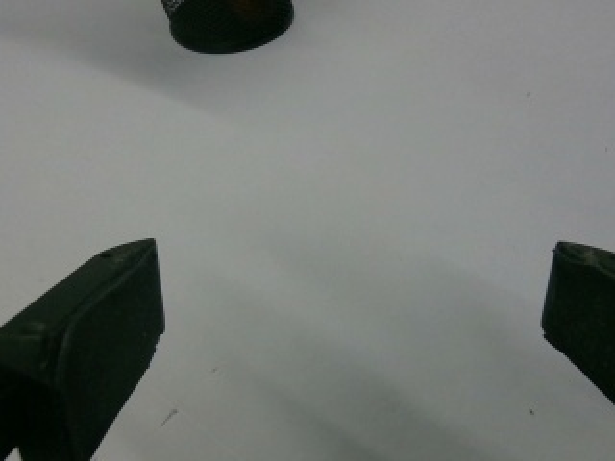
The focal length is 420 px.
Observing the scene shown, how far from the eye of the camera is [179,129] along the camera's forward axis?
0.218 meters

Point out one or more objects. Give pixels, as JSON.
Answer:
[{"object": "cup", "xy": [227, 18]}]

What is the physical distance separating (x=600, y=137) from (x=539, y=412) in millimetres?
136

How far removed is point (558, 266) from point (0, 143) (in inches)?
10.27

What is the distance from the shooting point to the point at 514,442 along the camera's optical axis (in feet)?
0.397

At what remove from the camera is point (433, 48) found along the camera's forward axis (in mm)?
245

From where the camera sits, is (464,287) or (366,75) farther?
(366,75)

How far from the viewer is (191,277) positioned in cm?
16.4

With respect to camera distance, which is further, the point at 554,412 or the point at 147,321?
the point at 554,412

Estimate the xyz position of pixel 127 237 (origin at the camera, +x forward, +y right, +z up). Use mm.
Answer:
(178, -76, -3)

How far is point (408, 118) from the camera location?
0.210 metres

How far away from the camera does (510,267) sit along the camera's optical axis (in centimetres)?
15.5

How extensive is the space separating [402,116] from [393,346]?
121 mm

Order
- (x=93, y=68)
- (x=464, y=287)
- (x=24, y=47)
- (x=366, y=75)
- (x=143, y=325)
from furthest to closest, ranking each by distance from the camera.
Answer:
(x=24, y=47) → (x=93, y=68) → (x=366, y=75) → (x=464, y=287) → (x=143, y=325)

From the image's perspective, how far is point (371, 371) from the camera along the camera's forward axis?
13.7 cm

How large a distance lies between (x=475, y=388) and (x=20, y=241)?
190 mm

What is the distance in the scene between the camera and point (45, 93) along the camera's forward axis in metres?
0.248

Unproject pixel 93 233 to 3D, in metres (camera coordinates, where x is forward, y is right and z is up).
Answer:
(0.181, -0.092, -0.001)
